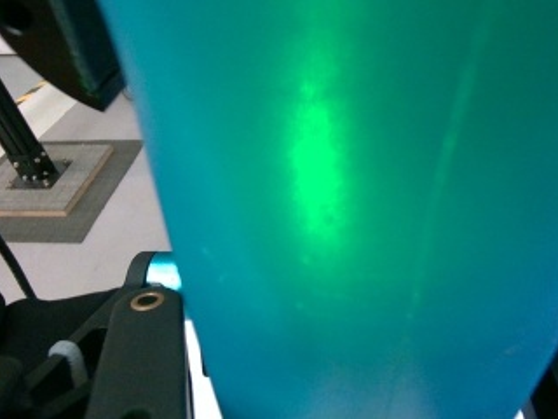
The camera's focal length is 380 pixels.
the spot at pixel (42, 344) to the bottle @ (381, 201) dist - 36.4cm
the bottle @ (381, 201) depth - 4.3cm
camera-to-spot at pixel (4, 138) distance - 147.9cm
the spot at pixel (74, 276) range from camera - 122.6cm
the spot at pixel (110, 255) observed depth - 128.7cm
